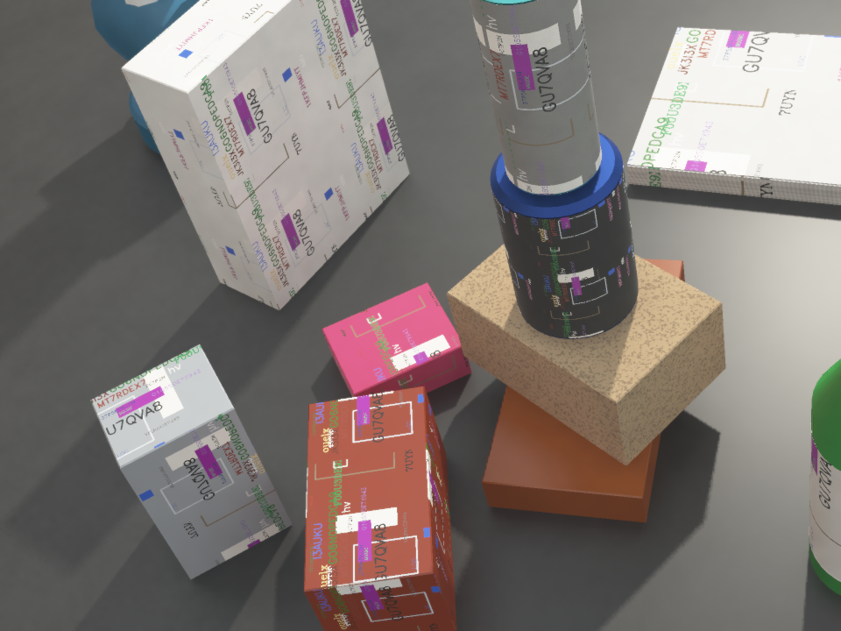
In camera coordinates, the box at x=398, y=345 has a depth of 92 centimetres.
The box at x=398, y=345 and point x=151, y=51 sit about 25 centimetres from each other.
In camera coordinates, point x=286, y=331 has a depth of 99 centimetres.
The picture puts point x=243, y=237 at a depth of 95 centimetres.
Out of point x=233, y=287 and point x=542, y=396, the one further from the camera is point x=233, y=287.
Measured from the camera, point x=611, y=463 is 82 centimetres away.
